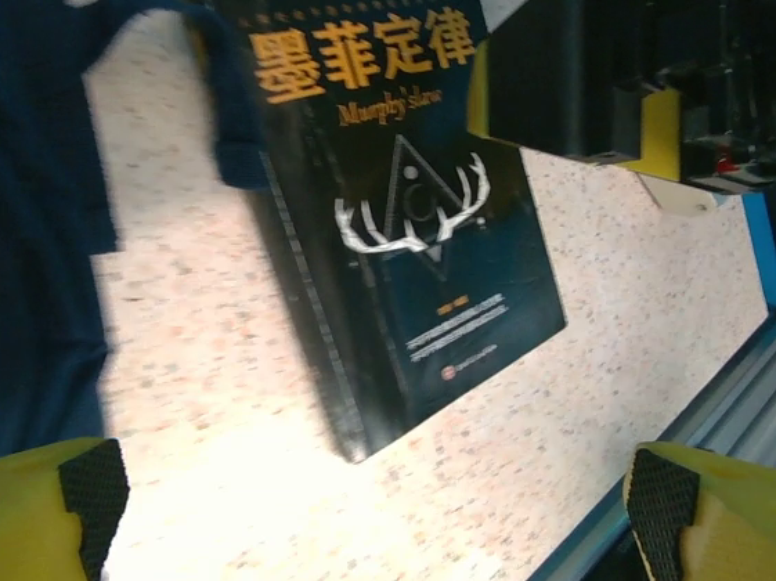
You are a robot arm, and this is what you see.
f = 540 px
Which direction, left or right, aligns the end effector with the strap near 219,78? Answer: left
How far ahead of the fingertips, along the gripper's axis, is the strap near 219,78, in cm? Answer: about 14.5 cm
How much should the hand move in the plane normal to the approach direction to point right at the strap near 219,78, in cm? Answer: left 5.9 cm / up 4.5 cm
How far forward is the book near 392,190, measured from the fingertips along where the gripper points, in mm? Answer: about 159 mm
